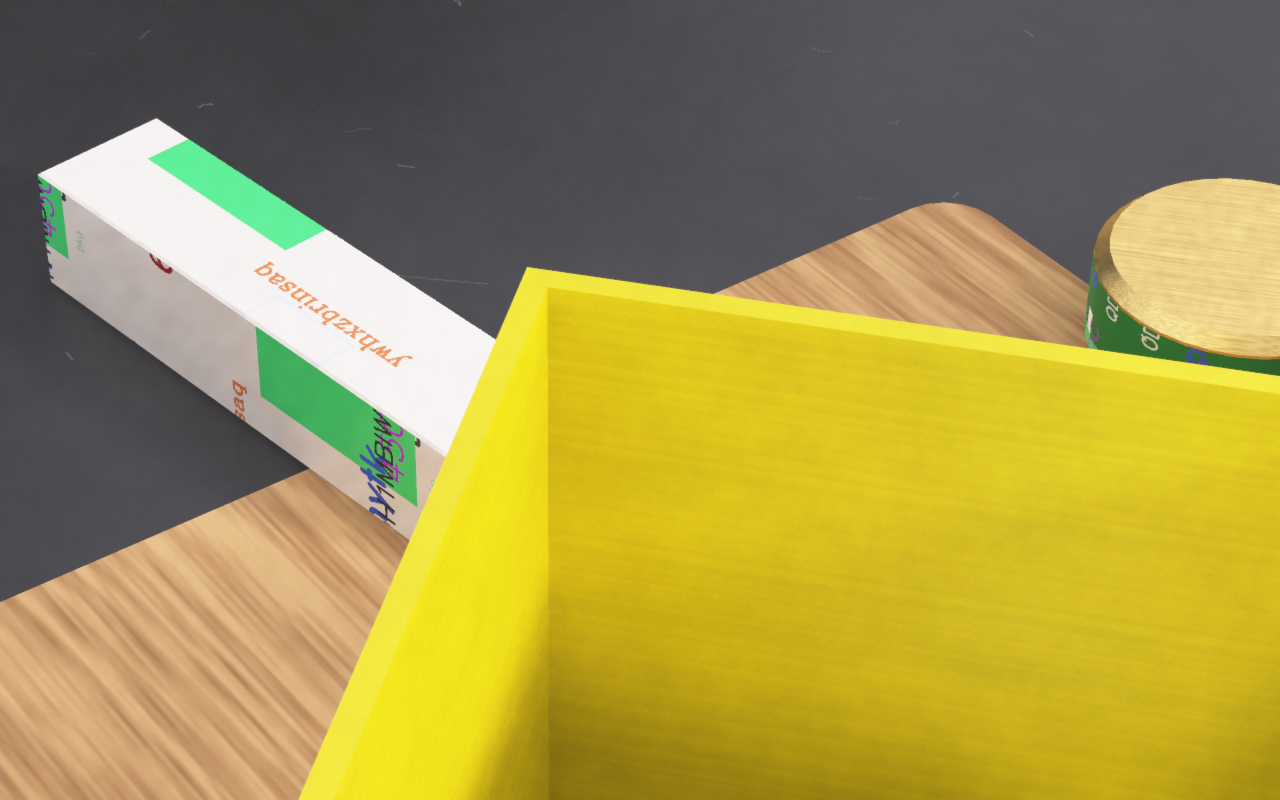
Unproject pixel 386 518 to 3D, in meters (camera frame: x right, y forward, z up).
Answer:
(-0.069, 0.844, -0.032)

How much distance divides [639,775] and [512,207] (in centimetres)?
28.2

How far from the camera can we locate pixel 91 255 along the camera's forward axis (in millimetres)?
902

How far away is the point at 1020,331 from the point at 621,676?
25.4cm

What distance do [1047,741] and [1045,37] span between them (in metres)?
0.409

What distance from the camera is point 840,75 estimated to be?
102.7 centimetres

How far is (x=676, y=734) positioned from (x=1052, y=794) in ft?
0.284

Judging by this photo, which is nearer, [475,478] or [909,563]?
[475,478]

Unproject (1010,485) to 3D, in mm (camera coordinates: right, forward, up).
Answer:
(77, 651, -18)

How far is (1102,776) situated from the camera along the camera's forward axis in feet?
2.281

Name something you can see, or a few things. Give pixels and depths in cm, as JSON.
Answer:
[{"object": "box", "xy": [266, 313], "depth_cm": 85.3}]

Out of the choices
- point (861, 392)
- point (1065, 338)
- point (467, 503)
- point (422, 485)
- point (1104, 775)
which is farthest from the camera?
point (1065, 338)

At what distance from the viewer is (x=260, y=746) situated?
77.9cm

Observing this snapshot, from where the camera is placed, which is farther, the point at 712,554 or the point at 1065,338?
the point at 1065,338

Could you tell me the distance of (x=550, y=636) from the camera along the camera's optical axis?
706 millimetres

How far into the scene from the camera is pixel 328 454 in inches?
33.53

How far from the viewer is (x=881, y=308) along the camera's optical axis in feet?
3.039

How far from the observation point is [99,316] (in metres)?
0.916
